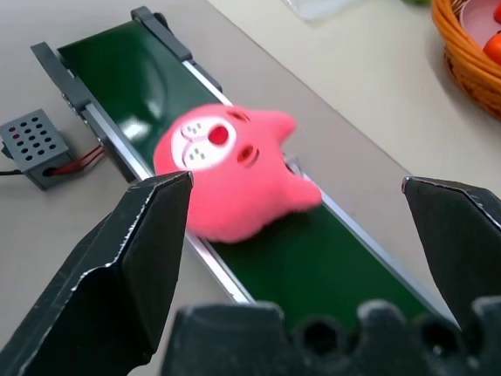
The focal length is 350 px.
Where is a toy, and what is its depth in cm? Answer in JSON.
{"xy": [245, 188], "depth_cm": 19.5}
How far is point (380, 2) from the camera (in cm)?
46.4
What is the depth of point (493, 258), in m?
0.07
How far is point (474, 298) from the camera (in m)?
0.07
